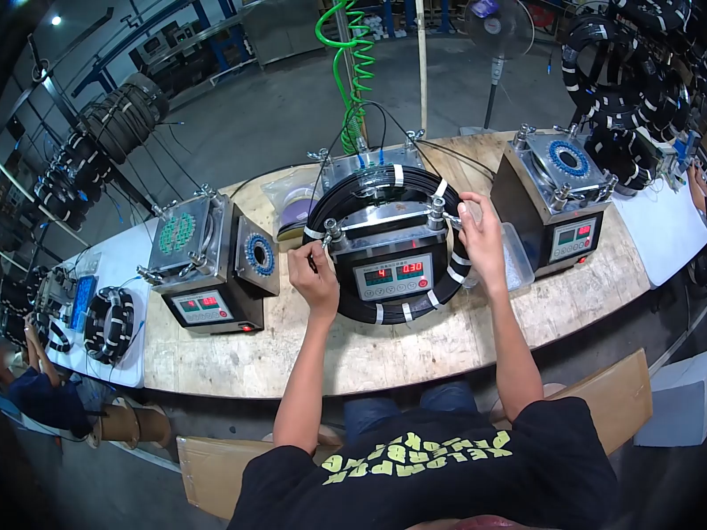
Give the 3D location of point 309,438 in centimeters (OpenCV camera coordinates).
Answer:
(-7.4, 29.1, 38.4)

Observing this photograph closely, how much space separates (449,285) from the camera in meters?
0.499

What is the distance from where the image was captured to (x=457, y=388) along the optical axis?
62.1cm

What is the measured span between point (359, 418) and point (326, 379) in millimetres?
142

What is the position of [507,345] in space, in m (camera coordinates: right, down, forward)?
(0.228, 0.124, 0.347)

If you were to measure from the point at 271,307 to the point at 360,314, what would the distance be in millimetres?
290

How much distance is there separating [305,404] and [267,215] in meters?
0.609

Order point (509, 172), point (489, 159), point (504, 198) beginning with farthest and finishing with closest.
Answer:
point (489, 159)
point (504, 198)
point (509, 172)

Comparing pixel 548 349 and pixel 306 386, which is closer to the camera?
pixel 306 386

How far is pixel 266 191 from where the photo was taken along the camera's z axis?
2.216 feet

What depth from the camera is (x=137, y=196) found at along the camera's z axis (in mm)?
881

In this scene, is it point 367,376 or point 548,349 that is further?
point 548,349

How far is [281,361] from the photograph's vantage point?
0.645m

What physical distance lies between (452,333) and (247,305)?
1.760 feet

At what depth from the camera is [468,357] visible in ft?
1.864

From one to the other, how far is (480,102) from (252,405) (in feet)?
9.242

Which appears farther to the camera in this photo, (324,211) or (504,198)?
(504,198)

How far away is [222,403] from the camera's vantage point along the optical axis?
4.306ft

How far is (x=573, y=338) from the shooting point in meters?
1.003

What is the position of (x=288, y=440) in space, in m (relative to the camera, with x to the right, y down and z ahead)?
(-0.106, 0.288, 0.367)

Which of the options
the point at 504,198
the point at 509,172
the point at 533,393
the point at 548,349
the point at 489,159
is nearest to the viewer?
the point at 533,393

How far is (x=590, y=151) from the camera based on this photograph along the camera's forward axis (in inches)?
26.61

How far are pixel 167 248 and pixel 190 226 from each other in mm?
77
